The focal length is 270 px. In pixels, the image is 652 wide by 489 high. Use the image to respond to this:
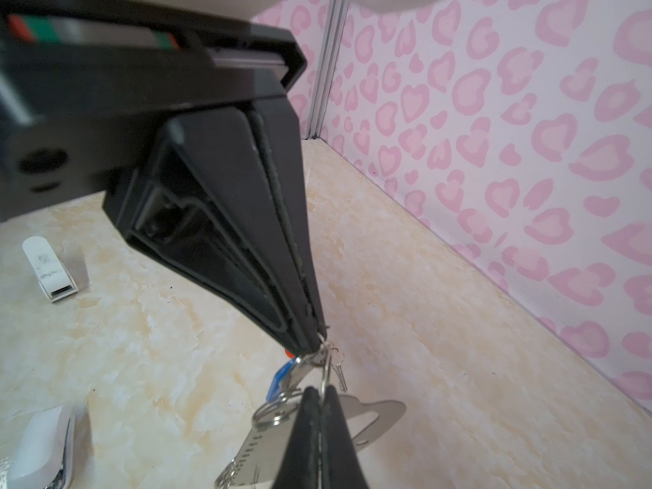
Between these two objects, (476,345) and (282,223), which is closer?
(282,223)

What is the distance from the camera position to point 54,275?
0.295 metres

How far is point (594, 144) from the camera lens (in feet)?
1.355

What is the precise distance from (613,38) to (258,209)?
22.02 inches

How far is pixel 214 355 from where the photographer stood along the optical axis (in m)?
0.309

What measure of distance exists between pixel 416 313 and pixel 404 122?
16.62 inches

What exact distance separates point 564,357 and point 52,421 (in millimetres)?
637

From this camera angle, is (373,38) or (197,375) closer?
(197,375)

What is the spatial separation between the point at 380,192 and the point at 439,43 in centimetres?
29.6

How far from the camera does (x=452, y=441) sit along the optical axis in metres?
0.309

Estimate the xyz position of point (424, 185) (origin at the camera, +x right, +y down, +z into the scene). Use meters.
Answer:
(0.224, -0.126, 0.635)

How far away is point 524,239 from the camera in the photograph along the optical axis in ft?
1.658

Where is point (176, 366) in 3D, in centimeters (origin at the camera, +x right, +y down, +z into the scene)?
(-16.2, 12.4, 29.1)

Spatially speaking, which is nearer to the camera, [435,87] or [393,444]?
[393,444]

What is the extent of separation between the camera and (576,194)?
0.440 meters

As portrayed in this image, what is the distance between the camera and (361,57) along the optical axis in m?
0.693

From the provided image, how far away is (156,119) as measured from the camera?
59 mm

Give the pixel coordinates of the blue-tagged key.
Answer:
(278, 376)
